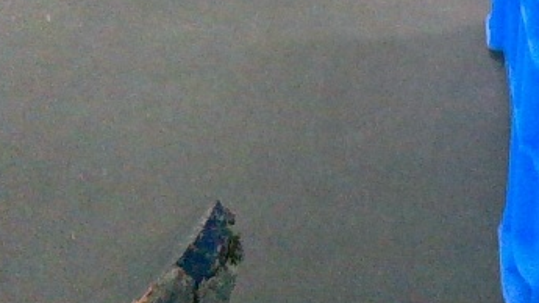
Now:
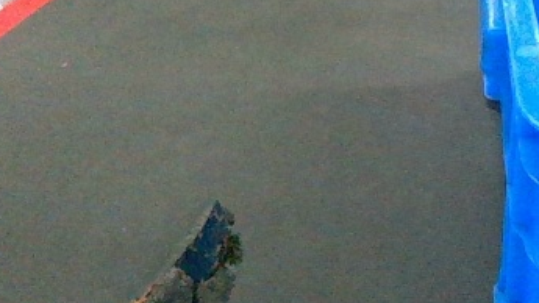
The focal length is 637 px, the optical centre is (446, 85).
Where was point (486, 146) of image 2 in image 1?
[489, 94]
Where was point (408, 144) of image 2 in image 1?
[407, 92]
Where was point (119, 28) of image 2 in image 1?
out of view
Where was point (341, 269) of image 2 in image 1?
[335, 211]
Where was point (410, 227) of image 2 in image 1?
[408, 171]
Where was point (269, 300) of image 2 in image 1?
[257, 241]
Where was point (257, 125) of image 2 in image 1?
[248, 75]
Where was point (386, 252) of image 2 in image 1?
[383, 194]
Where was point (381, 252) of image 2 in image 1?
[378, 194]
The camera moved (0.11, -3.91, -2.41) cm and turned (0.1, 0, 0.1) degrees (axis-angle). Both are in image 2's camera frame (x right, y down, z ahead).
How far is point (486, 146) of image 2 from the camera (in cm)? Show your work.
In image 1: (489, 94)
Lens distortion: small
With the camera's turn undone = (489, 94) rotated by (-0.1, 0, -0.1) degrees = (489, 95)
Disparity in y = 95 − 146 = -51 px
Pixels from centre = 95 − 85 = 10 px
Depth = (focal length × move down − pixels from centre × move ahead) / disparity = (637 × (-3.91) − 10 × (-2.41)) / (-51) = (-2490.67 − (-24.1)) / (-51) = -2466.57 / (-51) = 48.4 cm
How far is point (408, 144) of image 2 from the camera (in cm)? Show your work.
In image 1: (407, 92)
Lens distortion: small
With the camera's turn undone = (407, 92) rotated by (-0.1, 0, -0.1) degrees = (407, 93)
Disparity in y = 93 − 144 = -51 px
Pixels from centre = 93 − 85 = 8 px
Depth = (focal length × move down − pixels from centre × move ahead) / disparity = (637 × (-3.91) − 8 × (-2.41)) / (-51) = (-2490.67 − (-19.28)) / (-51) = -2471.39 / (-51) = 48.5 cm
